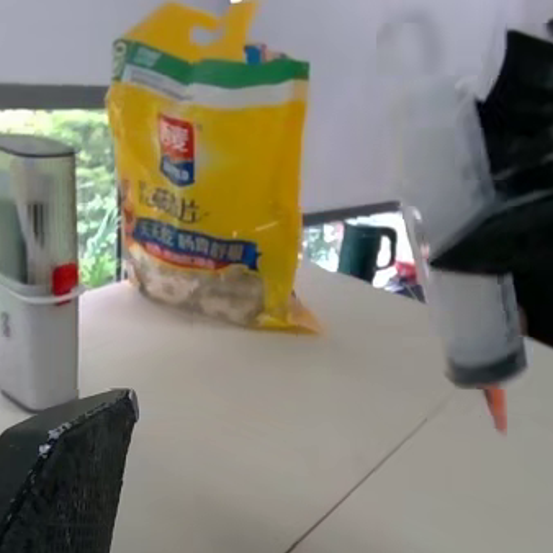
depth from camera for the yellow bag located at (205, 116)
Give it in cm. Round it. Number only.
=> 55
I'd like the real length of the yellow bag located at (205, 116), please. Give it in cm. Round it. Number only.
=> 27
